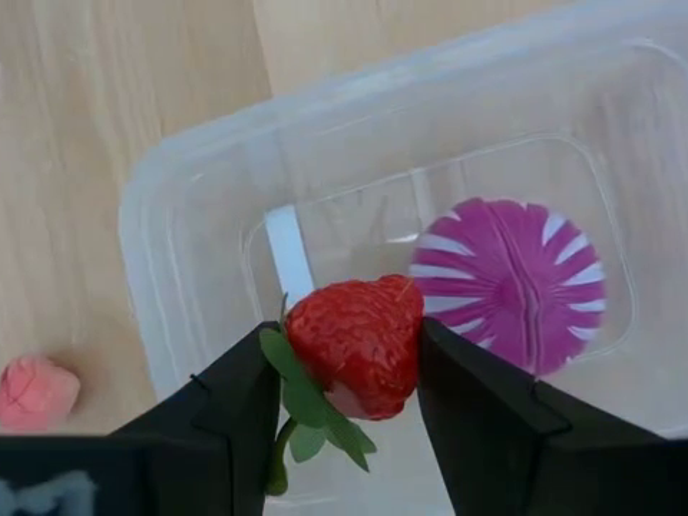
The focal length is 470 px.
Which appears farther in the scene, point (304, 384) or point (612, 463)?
point (304, 384)

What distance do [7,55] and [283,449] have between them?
20.8cm

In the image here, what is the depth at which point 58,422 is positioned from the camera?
172 mm

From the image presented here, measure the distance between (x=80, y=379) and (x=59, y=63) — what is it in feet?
0.44

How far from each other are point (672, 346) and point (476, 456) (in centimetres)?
13.3

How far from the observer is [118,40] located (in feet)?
0.61

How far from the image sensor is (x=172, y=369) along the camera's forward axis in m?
0.13

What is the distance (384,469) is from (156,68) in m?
0.18

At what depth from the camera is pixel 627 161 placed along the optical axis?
173mm

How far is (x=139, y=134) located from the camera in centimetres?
18.4

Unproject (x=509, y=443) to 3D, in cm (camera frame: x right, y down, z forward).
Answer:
(2.3, 2.6, 6.6)

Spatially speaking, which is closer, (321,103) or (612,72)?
(321,103)

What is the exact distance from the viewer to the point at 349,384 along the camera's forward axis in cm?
9.2

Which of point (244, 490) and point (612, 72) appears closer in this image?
point (244, 490)

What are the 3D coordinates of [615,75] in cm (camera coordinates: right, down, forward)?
(9.7, -6.5, 17.5)

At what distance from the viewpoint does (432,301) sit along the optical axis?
0.454 feet

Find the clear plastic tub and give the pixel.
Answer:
(187, 188)

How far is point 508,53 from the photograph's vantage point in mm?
128
